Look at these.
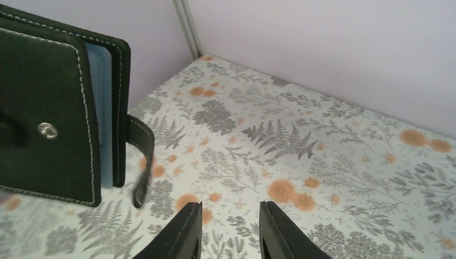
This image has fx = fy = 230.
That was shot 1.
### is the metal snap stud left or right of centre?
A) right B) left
B)

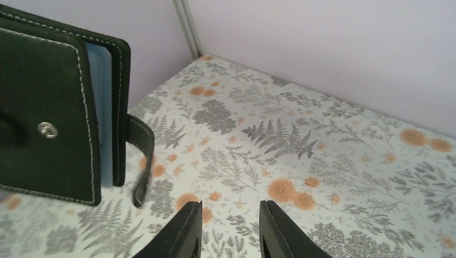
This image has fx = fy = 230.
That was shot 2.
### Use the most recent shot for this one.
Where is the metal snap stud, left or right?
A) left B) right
A)

